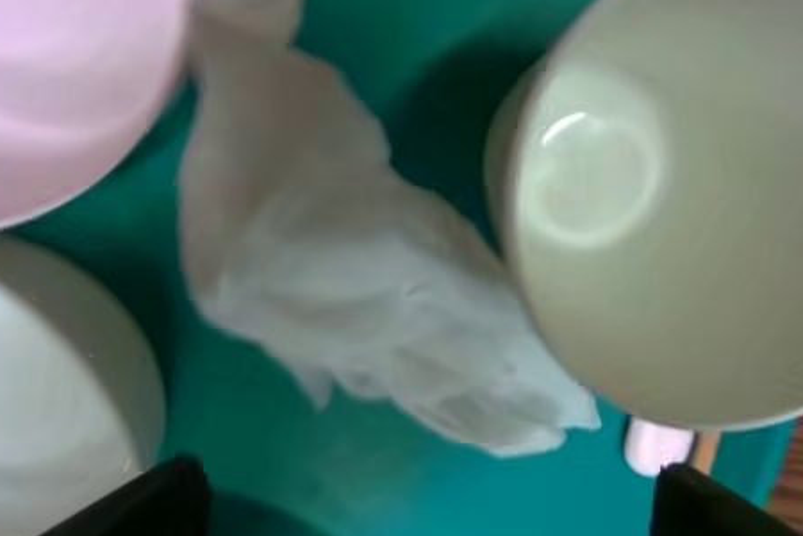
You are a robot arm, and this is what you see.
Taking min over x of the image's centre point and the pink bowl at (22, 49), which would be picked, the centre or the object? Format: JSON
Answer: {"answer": "the object"}
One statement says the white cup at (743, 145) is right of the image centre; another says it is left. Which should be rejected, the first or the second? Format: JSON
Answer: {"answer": "the second"}
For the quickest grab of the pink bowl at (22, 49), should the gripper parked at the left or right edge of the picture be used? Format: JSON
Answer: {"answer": "left"}
